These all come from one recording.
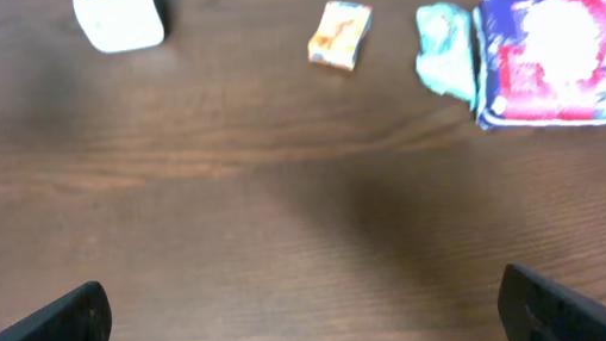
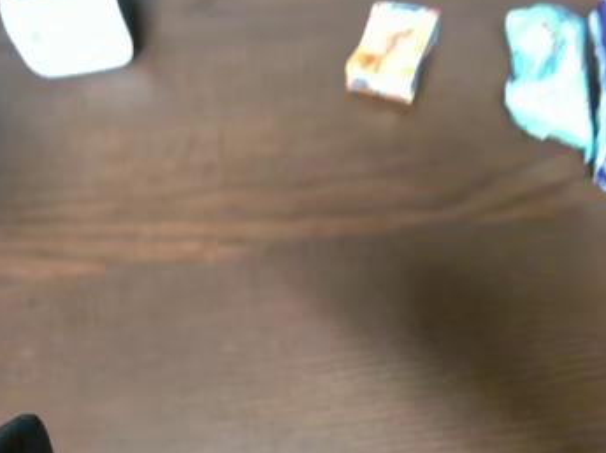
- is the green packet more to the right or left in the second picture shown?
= right
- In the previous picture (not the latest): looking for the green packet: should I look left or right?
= right
